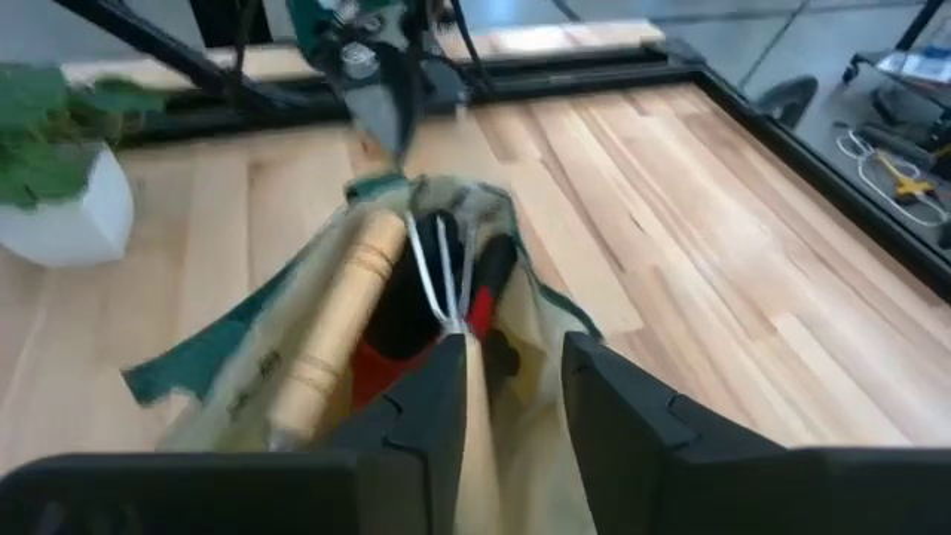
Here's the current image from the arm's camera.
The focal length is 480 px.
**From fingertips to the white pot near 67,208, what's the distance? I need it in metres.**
0.339 metres.

